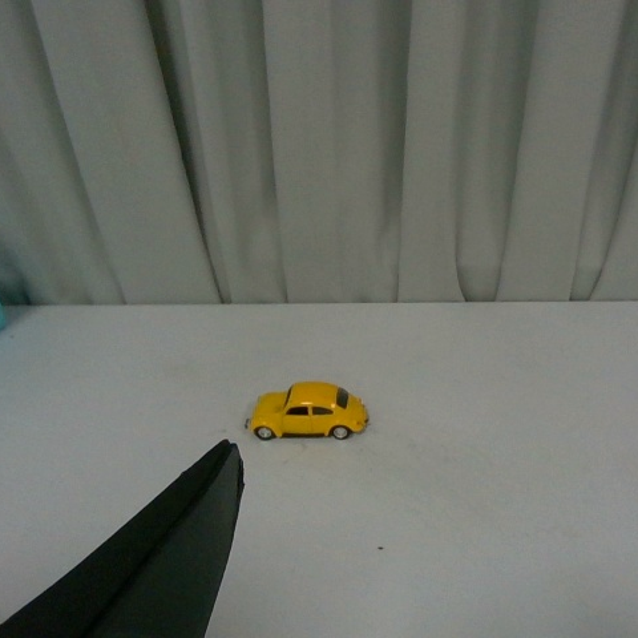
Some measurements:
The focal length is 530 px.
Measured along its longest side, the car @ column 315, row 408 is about 97 mm.
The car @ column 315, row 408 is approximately 45 mm in width.
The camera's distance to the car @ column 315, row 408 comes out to 440 mm.
